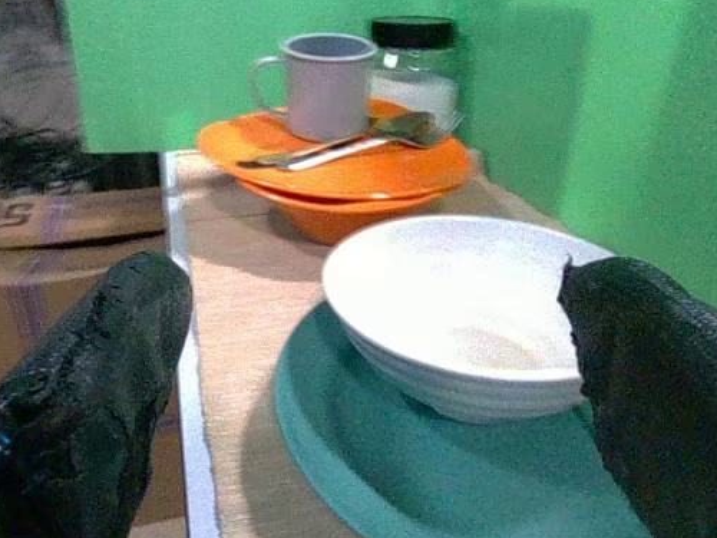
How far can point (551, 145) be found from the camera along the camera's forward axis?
1.574 feet

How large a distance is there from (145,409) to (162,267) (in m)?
0.024

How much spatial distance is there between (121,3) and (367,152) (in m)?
0.330

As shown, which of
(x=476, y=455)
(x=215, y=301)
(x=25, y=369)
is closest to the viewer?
(x=25, y=369)

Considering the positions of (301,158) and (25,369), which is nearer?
(25,369)

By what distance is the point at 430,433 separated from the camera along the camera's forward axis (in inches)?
10.50

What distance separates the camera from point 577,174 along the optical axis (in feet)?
1.495

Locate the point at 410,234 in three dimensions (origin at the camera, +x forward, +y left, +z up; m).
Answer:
(0.331, -0.030, 0.020)

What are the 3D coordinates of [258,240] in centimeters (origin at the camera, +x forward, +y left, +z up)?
(44.6, 7.7, 2.2)

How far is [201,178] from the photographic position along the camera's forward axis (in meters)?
0.561

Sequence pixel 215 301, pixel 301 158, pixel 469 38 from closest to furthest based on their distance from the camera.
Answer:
1. pixel 215 301
2. pixel 301 158
3. pixel 469 38

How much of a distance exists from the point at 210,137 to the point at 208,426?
256 mm

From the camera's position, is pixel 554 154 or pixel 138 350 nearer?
pixel 138 350

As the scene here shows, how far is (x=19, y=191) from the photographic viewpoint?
3.527 feet

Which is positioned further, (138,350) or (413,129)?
(413,129)

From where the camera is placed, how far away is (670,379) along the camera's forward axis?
0.241 ft

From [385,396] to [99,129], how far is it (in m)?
0.510

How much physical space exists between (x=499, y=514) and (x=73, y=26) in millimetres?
609

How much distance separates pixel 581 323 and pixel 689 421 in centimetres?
2.8

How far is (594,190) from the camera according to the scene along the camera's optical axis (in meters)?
0.442

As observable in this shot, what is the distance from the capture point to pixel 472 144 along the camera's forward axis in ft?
1.957

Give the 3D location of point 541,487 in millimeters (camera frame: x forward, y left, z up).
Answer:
(242, -74, -88)

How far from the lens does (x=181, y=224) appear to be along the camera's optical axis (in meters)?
0.472
